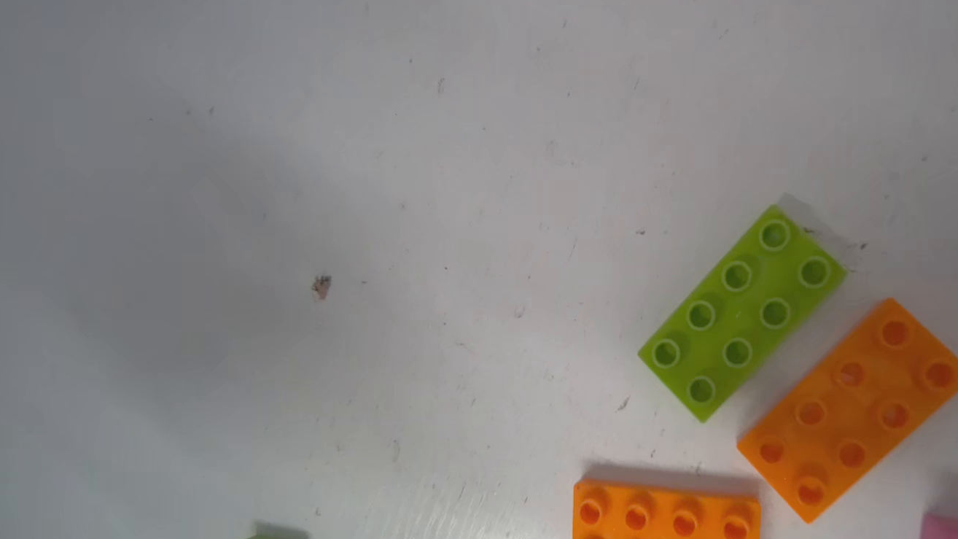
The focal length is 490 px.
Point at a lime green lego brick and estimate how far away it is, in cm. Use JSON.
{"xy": [776, 276], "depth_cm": 15.4}
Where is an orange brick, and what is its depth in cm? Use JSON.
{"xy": [889, 375], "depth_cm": 14.4}
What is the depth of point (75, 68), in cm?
25.8
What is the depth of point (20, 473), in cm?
26.4
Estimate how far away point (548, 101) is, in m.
0.19
